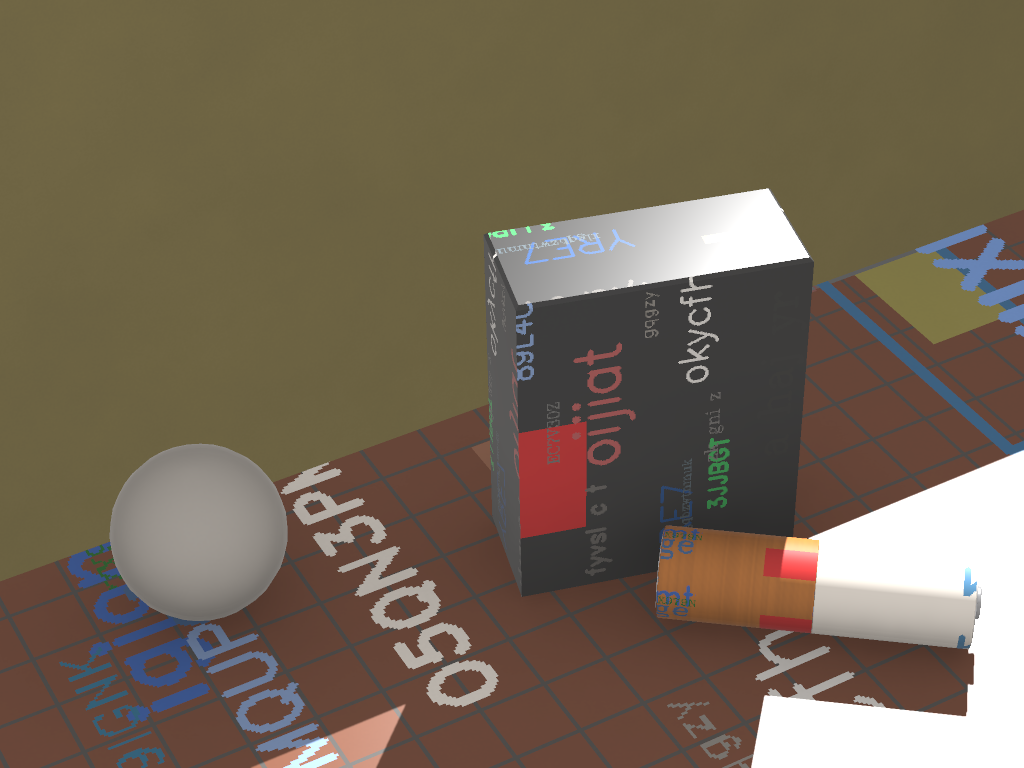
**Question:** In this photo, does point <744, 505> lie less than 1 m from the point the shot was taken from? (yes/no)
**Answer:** Yes.

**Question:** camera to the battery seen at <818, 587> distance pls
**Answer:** 0.519 m.

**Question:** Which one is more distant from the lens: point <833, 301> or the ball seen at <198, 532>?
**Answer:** Point <833, 301>.

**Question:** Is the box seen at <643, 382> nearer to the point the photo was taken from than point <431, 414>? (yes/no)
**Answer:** Yes.

